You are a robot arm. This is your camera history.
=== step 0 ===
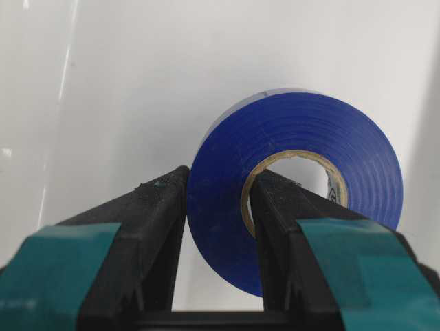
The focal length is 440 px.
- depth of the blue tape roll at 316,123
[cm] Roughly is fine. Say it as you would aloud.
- Thirteen centimetres
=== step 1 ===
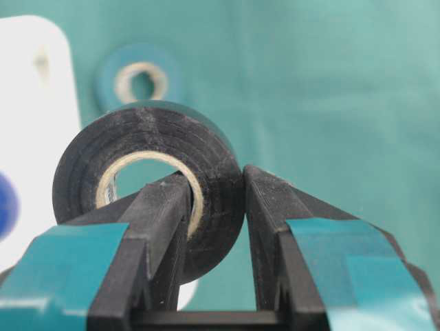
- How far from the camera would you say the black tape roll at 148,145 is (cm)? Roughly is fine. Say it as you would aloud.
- Fourteen centimetres
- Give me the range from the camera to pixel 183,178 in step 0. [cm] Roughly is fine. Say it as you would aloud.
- Fourteen centimetres
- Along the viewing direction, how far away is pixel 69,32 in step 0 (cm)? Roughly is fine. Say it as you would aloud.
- Twenty centimetres
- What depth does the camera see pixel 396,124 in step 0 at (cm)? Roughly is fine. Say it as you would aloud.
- Nineteen centimetres
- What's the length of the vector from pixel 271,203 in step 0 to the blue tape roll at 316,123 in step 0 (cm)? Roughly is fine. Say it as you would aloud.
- Four centimetres
